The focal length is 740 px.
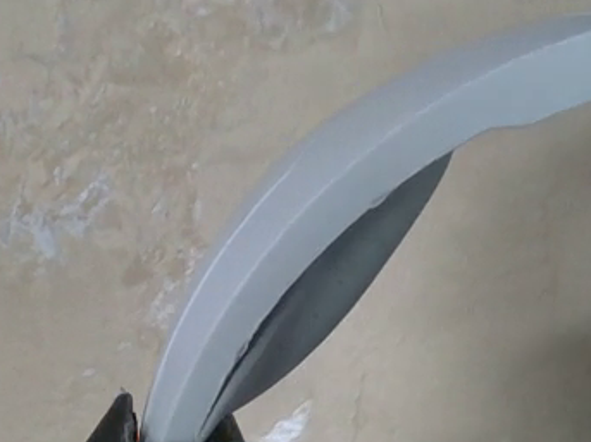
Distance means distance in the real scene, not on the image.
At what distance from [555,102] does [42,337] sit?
0.292m

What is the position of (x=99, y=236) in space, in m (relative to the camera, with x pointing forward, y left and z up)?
(0.334, 0.091, -0.007)

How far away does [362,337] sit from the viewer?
0.300 m

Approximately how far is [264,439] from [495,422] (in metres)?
0.094

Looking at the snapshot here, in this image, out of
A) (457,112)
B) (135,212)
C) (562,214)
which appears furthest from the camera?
(135,212)

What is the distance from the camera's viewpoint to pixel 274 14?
31.3 centimetres

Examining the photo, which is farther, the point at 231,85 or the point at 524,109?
the point at 231,85

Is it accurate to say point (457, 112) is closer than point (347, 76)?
Yes

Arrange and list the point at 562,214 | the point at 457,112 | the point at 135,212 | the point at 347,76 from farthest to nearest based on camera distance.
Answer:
1. the point at 135,212
2. the point at 347,76
3. the point at 562,214
4. the point at 457,112

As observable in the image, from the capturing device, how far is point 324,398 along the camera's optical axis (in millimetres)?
303

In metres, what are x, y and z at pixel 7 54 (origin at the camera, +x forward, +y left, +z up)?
(0.349, 0.138, 0.080)

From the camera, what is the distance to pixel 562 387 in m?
0.279

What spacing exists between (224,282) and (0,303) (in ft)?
0.914

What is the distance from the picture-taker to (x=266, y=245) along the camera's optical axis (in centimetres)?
10.4

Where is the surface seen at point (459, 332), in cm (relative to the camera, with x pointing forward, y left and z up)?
(29.0, -6.2, -4.3)

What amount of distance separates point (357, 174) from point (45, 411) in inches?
11.30

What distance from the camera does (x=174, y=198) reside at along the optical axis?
0.324 meters

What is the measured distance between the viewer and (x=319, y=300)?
0.381ft

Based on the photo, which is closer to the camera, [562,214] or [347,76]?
[562,214]

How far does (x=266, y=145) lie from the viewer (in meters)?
0.312

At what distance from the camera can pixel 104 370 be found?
0.332 metres

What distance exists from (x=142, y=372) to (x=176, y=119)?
4.49 inches

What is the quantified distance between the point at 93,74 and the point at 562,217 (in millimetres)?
207
